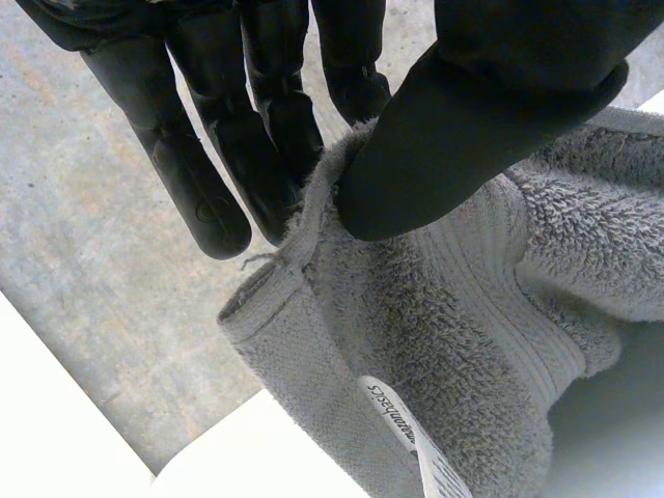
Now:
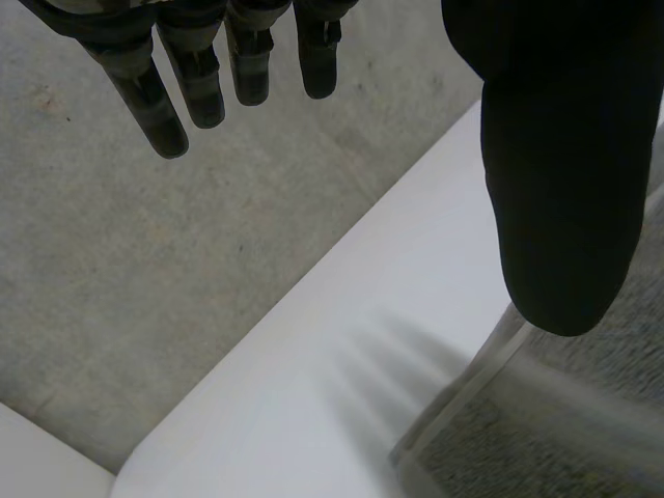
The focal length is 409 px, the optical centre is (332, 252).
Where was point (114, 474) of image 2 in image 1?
[155, 475]
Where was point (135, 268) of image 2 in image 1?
[208, 293]
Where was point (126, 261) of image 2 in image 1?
[201, 286]
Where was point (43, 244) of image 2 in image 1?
[140, 261]
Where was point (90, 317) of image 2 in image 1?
[164, 329]
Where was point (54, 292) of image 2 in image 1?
[140, 302]
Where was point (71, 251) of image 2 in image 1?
[160, 271]
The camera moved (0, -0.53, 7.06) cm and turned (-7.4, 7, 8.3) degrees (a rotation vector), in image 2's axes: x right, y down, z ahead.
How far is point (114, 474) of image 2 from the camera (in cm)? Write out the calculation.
Same point in image 1: (155, 475)
Lens distortion: small
Without the rotation = (155, 475) rotated by (7.4, -7, -8.3) degrees = (137, 447)
Disparity in y = 447 - 474 = -27 px
Pixels from centre = 447 - 252 = 195 px
Depth = (focal length * move down - pixels from centre * move ahead) / disparity = (409 * (-0.53) - 195 * 7.06) / (-27) = (-216.77 - 1376.7) / (-27) = -1593.47 / (-27) = 59.0 cm
